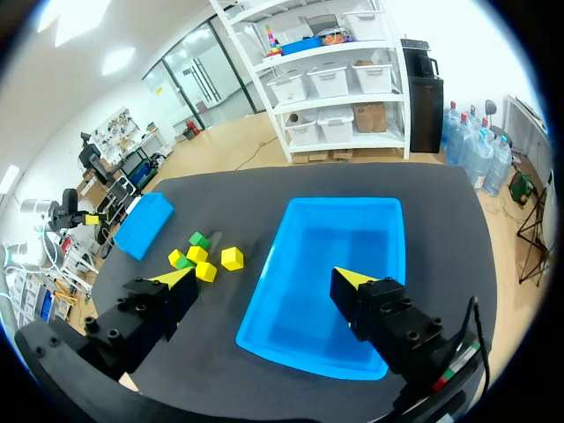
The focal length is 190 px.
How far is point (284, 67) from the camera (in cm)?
145.5
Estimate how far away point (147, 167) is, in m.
3.451
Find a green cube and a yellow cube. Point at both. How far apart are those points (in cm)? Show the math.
Green cube: at (198, 240), depth ≈ 38.5 cm
Yellow cube: at (232, 257), depth ≈ 31.6 cm
Gap across the image ≈ 9.2 cm
Depth gap = 38.5 - 31.6 = 6.9 cm
Straight-line distance = sqrt(gap across the image^2 + depth gap^2) = sqrt(9.2^2 + 6.9^2) = 11.5 cm
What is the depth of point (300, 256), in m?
0.298
